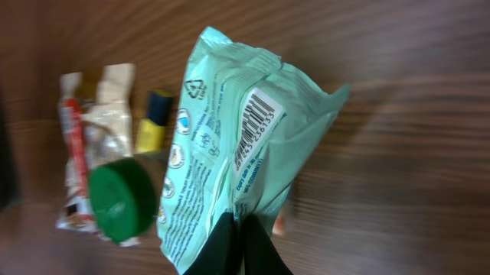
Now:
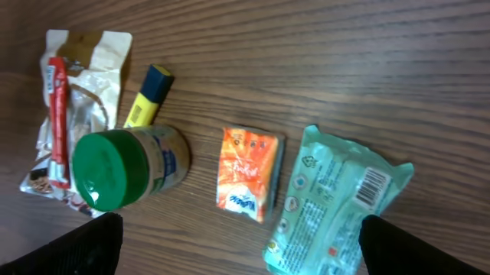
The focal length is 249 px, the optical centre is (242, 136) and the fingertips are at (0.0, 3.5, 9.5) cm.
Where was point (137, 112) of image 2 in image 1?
[146, 138]
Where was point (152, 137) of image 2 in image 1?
[158, 161]
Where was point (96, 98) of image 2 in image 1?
[107, 131]
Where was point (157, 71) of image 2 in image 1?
[157, 95]
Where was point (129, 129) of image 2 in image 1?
[135, 156]
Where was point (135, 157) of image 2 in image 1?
[141, 184]
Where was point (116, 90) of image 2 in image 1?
[126, 119]
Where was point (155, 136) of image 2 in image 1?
[161, 159]
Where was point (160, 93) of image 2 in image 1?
[163, 115]
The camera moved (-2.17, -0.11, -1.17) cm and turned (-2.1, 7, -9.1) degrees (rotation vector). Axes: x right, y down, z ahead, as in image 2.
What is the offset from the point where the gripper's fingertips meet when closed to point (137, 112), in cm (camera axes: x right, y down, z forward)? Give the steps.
In image 1: (146, 138)
Lens distortion: small
Without the rotation = (146, 138) rotated by (2.1, -7, 9.1) degrees = (111, 110)
Parallax in x = 111 − 137 = -26 px
Pixels from centre = 111 − 242 = -131 px
Depth = (focal length × move right − pixels from centre × move ahead) / parallax = (249 × (-2.17) − (-131) × (-1.17)) / (-26) = (-540.33 − 153.27) / (-26) = -693.6 / (-26) = 26.7 cm
Right of the camera = (x − centre x) × depth / focal length = (137 − 242) × 26.7 / 249 = -11.3 cm
Down from the camera = (y − centre y) × depth / focal length = (112 − 136) × 26.7 / 249 = -2.6 cm
Offset = (right, down, depth) − fingertips = (-11.3, -2.6, 26.7) − (0.0, 3.5, 9.5) = (-11.3, -6.1, 17.2) cm
Would closing now pinch that exact spot? no
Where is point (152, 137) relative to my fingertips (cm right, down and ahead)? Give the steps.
In image 1: (158, 161)
Lens distortion: small
Without the rotation = (158, 161) rotated by (2.1, -7, 9.1) degrees = (120, 136)
Parallax in x = 120 − 152 = -32 px
Pixels from centre = 120 − 242 = -122 px
Depth = (focal length × move right − pixels from centre × move ahead) / parallax = (249 × (-2.17) − (-122) × (-1.17)) / (-32) = (-540.33 − 142.74) / (-32) = -683.07 / (-32) = 21.3 cm
Right of the camera = (x − centre x) × depth / focal length = (152 − 242) × 21.3 / 249 = -7.7 cm
Down from the camera = (y − centre y) × depth / focal length = (137 − 136) × 21.3 / 249 = 0.1 cm
Offset = (right, down, depth) − fingertips = (-7.7, 0.1, 21.3) − (0.0, 3.5, 9.5) = (-7.7, -3.4, 11.8) cm
Would closing now pinch that exact spot? no
